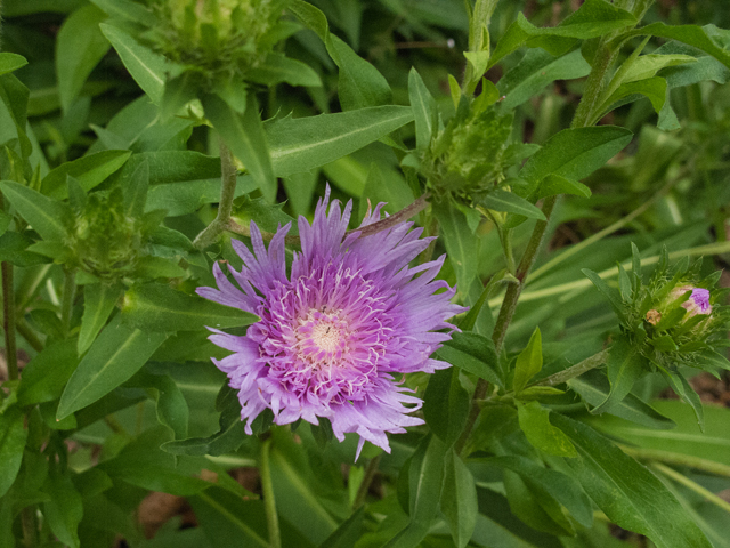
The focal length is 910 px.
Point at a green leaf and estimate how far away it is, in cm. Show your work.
Position in the image: (329, 136)
Opposite edges: (270, 152), (412, 113)
Apparent size = √((412 − 270)² + (152 − 113)²) = 147 px
Physical size ≈ 3.9 cm
Distance from the camera = focal length × physical size ÷ apparent size = 910 × 3.9 ÷ 147 = 24.1 cm
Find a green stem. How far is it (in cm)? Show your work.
Position in the image: (224, 200)
Opposite edges: (207, 247), (229, 150)
Apparent size = √((229 − 207)² + (247 − 150)²) = 99 px
Physical size ≈ 2.6 cm
Distance from the camera = focal length × physical size ÷ apparent size = 910 × 2.6 ÷ 99 = 23.9 cm
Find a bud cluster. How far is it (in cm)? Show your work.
Position in the image: (675, 315)
Opposite edges: (634, 260), (715, 362)
Apparent size = √((715 − 634)² + (362 − 260)²) = 130 px
Physical size ≈ 3.6 cm
Distance from the camera = focal length × physical size ÷ apparent size = 910 × 3.6 ÷ 130 = 25.2 cm
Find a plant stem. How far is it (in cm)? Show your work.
Position in the image: (507, 313)
Opposite edges: (456, 452), (550, 196)
Apparent size = √((550 − 456)² + (452 − 196)²) = 273 px
Physical size ≈ 8.3 cm
Distance from the camera = focal length × physical size ÷ apparent size = 910 × 8.3 ÷ 273 = 27.7 cm
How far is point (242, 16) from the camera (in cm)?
19.4
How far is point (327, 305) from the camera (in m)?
0.264
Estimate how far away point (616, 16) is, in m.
0.238
